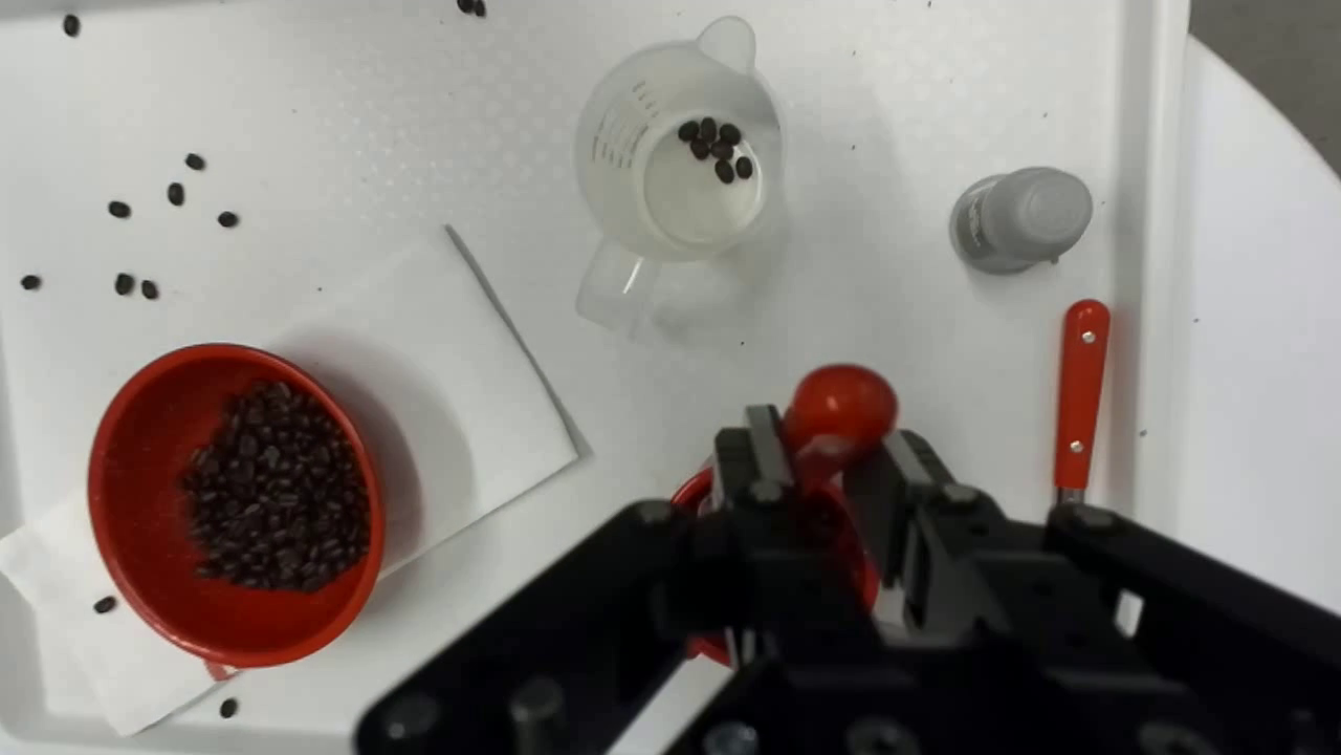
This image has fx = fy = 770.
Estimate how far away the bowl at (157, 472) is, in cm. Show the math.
Actual size ~ 15.6 cm
Edges: (157, 360), (313, 652)
Size in the image = sqrt((313 - 157)**2 + (652 - 360)**2) = 331 px
Depth = focal length * actual size / size in the image = 770 * 15.6 / 331 = 36.3 cm
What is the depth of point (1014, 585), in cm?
9.9
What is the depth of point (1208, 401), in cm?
35.0
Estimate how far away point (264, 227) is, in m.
0.417
